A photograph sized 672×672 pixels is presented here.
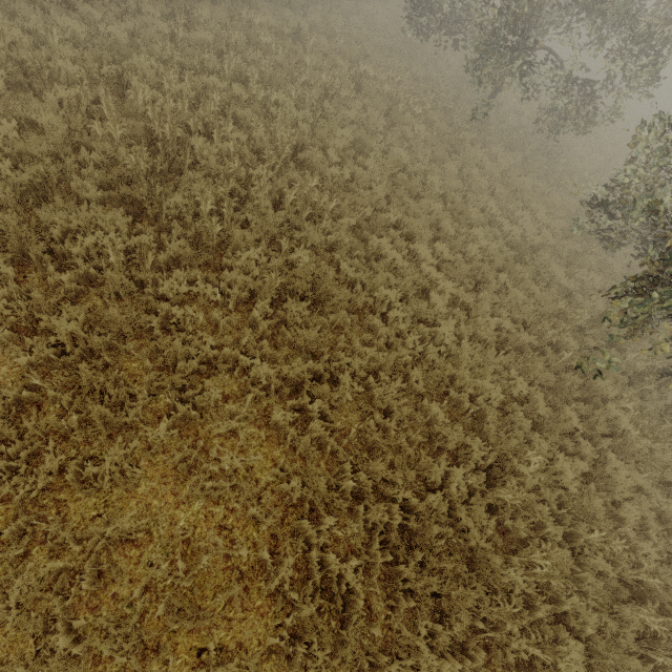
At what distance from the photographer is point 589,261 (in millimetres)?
11617

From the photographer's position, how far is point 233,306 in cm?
596

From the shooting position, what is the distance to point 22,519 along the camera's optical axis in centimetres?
352

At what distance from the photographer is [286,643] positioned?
386 centimetres

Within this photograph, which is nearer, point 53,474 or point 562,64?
point 53,474

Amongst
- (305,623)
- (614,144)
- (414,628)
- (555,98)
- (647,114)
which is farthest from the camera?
(647,114)

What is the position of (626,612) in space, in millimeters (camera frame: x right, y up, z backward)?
(4536, -4323, -5250)

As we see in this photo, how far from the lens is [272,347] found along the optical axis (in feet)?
19.5

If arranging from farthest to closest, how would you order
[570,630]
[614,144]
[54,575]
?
[614,144] > [570,630] > [54,575]

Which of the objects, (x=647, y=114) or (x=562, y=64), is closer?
(x=562, y=64)

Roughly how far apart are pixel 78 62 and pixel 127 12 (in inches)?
169

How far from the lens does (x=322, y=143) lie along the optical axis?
953 cm

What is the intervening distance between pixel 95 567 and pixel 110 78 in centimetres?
988

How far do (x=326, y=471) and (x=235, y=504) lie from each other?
4.63ft

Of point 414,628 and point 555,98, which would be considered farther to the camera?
point 555,98

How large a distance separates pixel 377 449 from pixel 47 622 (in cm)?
422

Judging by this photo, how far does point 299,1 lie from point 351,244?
1461cm

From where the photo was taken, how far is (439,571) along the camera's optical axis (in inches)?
195

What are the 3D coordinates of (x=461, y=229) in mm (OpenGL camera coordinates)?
(3667, 3115, -9820)

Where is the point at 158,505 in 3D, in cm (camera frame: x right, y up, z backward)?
(-222, -212, -419)

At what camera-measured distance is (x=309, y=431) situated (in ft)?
17.5

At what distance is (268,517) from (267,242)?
5.18 meters

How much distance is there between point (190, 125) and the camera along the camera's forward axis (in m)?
7.60
